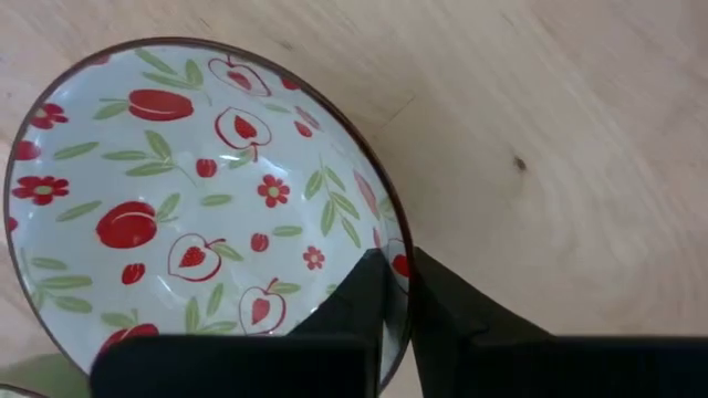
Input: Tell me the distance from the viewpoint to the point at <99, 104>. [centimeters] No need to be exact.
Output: 10
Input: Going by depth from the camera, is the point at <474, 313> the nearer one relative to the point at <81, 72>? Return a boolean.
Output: True
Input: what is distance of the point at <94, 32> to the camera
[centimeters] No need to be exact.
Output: 14
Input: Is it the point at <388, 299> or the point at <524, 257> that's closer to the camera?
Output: point at <388, 299>
